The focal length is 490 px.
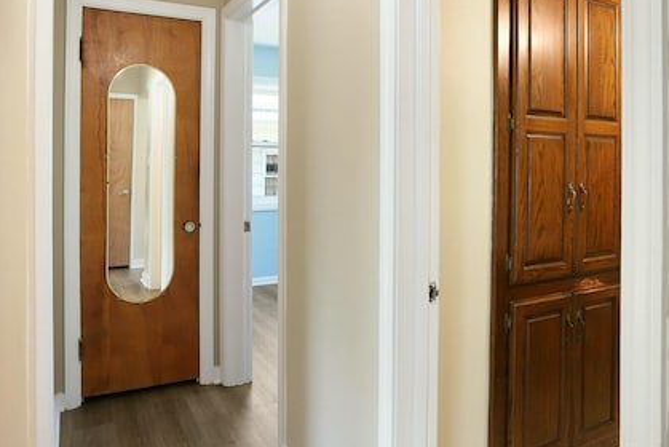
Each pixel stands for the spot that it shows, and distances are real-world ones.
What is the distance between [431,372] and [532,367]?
0.79 m

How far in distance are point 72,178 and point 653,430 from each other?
9.23 feet

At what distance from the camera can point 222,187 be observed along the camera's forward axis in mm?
3048

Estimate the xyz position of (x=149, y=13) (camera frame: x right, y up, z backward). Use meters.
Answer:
(-1.11, 1.27, -2.81)

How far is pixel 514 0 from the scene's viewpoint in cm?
193

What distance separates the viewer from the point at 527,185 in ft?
6.69

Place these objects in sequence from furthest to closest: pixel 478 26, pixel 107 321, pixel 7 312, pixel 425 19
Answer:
1. pixel 107 321
2. pixel 478 26
3. pixel 425 19
4. pixel 7 312

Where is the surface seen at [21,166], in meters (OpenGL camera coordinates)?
(-0.52, 0.10, -0.80)

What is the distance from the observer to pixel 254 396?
3045mm

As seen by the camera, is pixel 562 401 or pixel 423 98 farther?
pixel 562 401

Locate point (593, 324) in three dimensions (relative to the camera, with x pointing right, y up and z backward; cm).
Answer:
(119, -46, -231)

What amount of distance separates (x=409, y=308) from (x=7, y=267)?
1.11 metres

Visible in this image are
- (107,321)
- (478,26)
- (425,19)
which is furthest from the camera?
(107,321)

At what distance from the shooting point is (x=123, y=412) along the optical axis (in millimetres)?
2808

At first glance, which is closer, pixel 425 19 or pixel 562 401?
pixel 425 19

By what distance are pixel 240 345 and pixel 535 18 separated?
8.19 feet

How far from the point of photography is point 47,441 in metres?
1.99

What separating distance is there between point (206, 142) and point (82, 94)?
75cm

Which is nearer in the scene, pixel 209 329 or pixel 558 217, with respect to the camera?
pixel 558 217

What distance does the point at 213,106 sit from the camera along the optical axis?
3.02 meters

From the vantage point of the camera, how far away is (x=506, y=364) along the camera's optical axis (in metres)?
2.08

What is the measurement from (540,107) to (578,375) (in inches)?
47.9

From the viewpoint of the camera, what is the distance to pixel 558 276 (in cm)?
217
